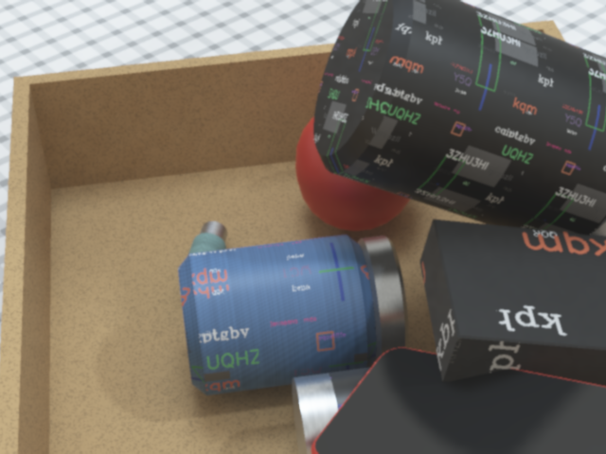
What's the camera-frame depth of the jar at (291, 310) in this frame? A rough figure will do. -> 22 in
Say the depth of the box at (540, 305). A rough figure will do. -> 20 in
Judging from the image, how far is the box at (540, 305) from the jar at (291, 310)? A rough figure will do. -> 4 in
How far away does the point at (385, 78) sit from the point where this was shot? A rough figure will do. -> 20 in
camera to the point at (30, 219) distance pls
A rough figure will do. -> 24 in
